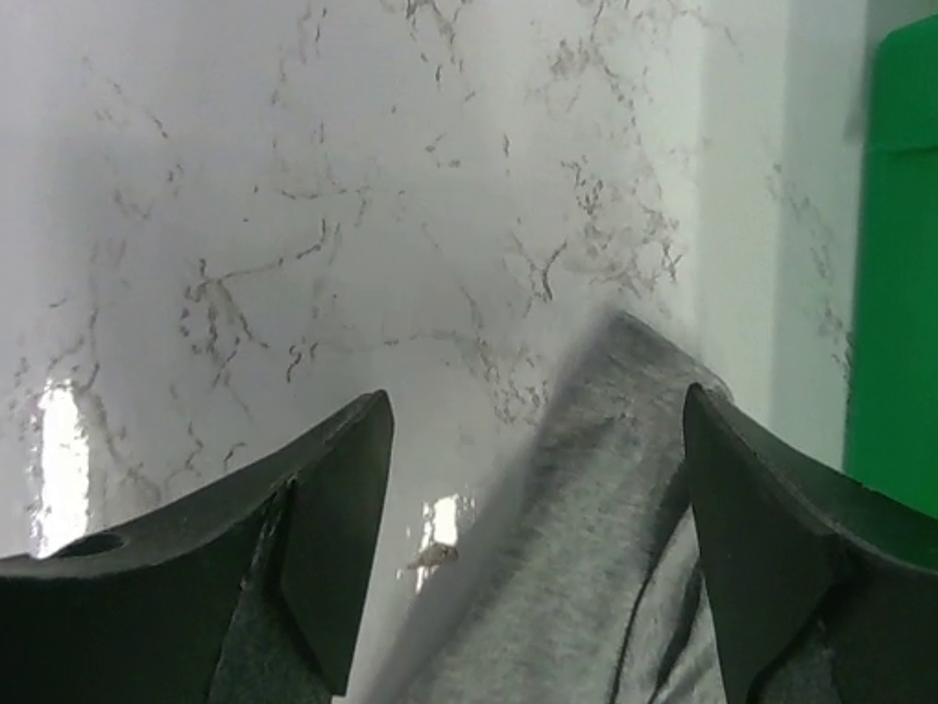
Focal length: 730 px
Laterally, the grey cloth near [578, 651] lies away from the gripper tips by 11 mm right.
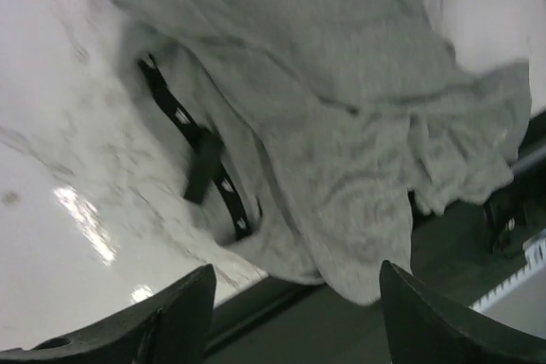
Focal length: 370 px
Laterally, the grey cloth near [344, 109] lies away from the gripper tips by 35 mm right.
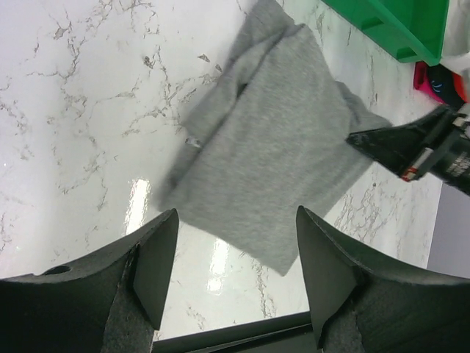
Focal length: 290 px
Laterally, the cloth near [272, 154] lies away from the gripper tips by 39 mm right.
